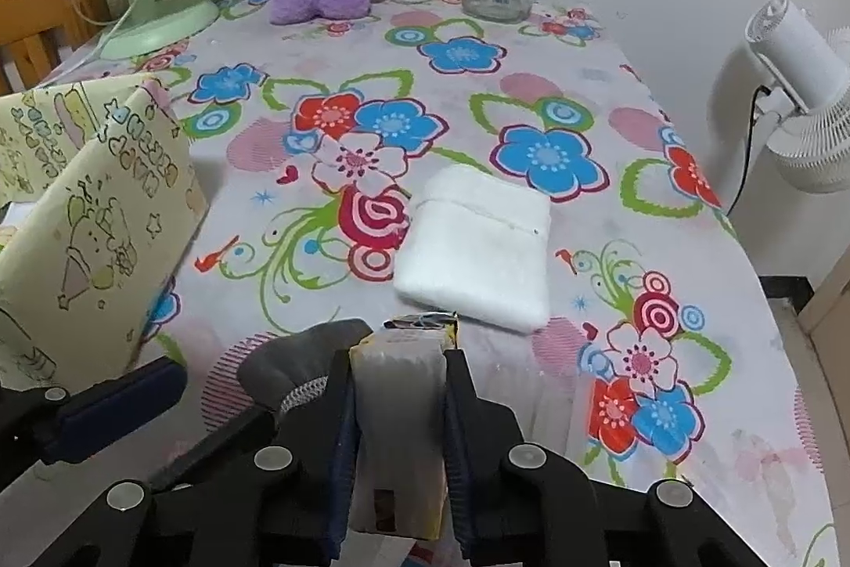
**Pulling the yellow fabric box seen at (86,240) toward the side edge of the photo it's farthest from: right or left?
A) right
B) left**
A

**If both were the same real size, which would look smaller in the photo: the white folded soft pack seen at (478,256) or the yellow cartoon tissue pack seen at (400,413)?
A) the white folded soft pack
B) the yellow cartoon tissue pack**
A

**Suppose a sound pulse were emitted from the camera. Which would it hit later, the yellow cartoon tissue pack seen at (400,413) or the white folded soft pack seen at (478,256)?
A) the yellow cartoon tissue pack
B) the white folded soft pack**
B

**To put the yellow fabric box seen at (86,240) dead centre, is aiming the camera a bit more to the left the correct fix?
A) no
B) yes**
B

